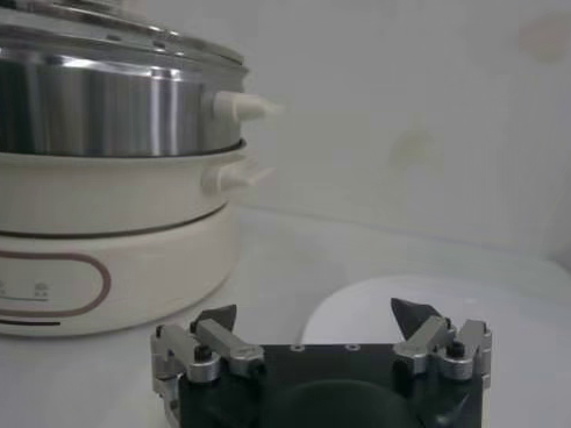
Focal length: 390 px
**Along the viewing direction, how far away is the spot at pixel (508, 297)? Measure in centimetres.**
Somewhere near 41.6 centimetres.

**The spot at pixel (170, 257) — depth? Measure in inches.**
That's 12.6 inches.

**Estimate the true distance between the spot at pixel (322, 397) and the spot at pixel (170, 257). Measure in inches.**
Around 8.8 inches.

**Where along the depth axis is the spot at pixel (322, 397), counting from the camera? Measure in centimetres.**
12.6 centimetres from the camera.

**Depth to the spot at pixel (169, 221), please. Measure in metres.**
About 0.312 metres from the camera.

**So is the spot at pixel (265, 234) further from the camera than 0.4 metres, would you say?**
Yes

